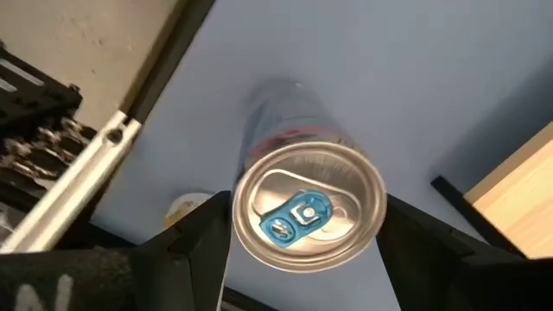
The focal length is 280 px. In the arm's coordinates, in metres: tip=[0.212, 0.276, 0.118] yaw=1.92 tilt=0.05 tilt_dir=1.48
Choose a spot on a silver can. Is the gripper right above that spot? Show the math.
Silver can: at (308, 207)
Where the gripper would land: (307, 205)
Offset right in the image ≈ -0.002 m
Offset up in the image ≈ 0.010 m
Image right, in the arm's axes = (cos(yaw), sin(yaw)) = (cos(1.92), sin(1.92)) = (-0.342, 0.940)
Image up, in the arm's axes = (-sin(yaw), cos(yaw)) = (-0.940, -0.342)
Move = offset right · image right + offset up · image up = -0.002 · (-0.342, 0.940) + 0.010 · (-0.940, -0.342) = (-0.009, -0.005) m
Goal = tip + move = (0.212, 0.276) + (-0.009, -0.005) = (0.203, 0.271) m
Distance to move = √((-0.009)² + (-0.005)²) = 0.010 m
Lined up (within 0.02 m)? 0.010 < 0.02, so yes
